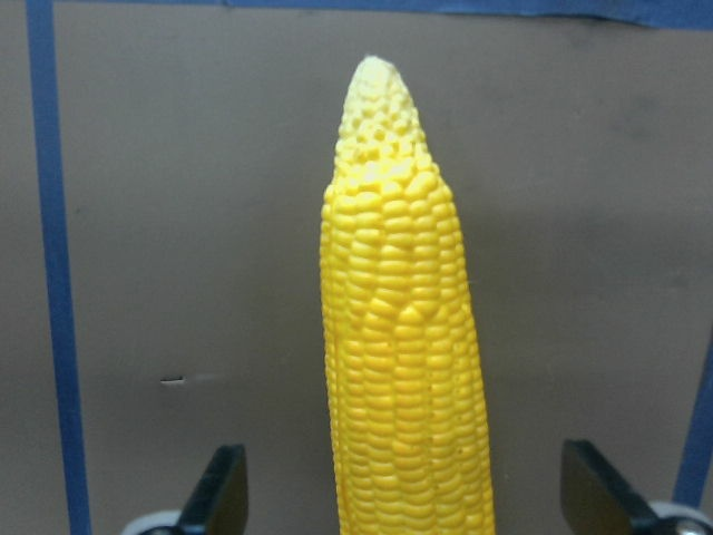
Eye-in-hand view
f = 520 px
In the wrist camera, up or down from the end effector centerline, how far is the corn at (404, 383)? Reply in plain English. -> Move 28 millimeters up.
